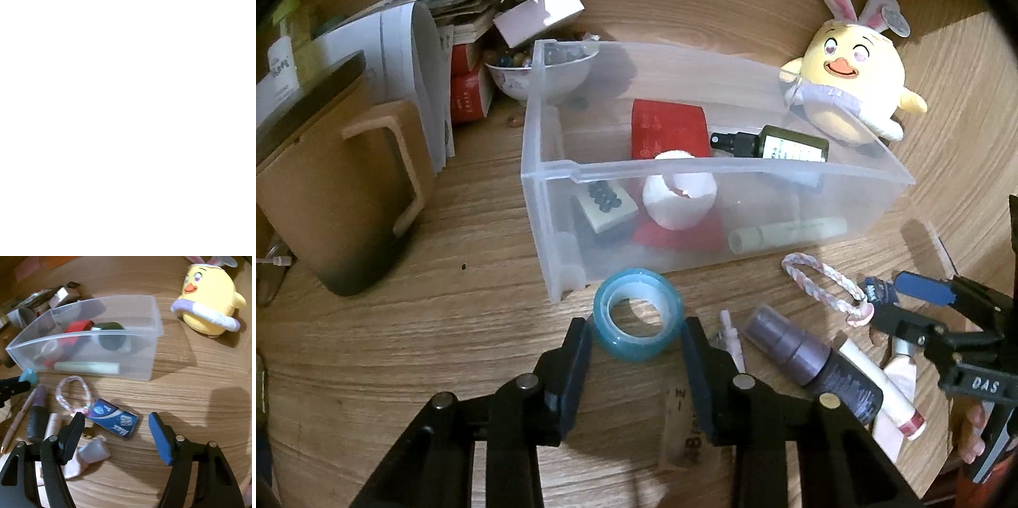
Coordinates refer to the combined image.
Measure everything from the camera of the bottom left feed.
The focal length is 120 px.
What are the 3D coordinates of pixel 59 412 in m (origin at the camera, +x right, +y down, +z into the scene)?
(-0.088, 0.040, 0.137)

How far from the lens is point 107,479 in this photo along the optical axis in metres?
0.088

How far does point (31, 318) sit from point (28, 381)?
0.735 ft

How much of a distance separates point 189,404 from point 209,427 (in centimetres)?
4.0

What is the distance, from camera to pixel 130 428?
11.4 cm

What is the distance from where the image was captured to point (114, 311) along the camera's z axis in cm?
22.5

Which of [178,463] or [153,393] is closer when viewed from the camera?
[178,463]

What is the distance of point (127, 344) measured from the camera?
113mm

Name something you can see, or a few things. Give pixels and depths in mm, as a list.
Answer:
- blue gum pack [114, 423]: 115 mm

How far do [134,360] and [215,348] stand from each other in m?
0.194

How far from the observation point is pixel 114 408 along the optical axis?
0.406 ft

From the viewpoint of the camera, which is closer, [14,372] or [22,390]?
[22,390]

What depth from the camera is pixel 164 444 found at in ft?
0.238

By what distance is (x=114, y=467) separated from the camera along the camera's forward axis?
0.315 feet

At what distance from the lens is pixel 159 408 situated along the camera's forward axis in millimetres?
133

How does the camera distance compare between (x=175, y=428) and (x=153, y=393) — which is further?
(x=153, y=393)

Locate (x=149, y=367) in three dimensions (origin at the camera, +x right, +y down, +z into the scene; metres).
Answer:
(0.027, -0.016, 0.138)

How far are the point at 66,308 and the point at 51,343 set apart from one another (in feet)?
0.557
